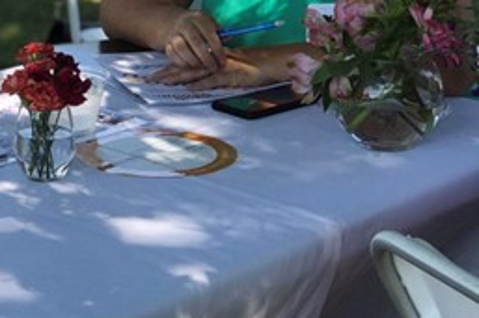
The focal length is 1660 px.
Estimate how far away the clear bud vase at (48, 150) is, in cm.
265.8
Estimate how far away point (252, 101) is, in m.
3.12
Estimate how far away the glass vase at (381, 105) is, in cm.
281.2
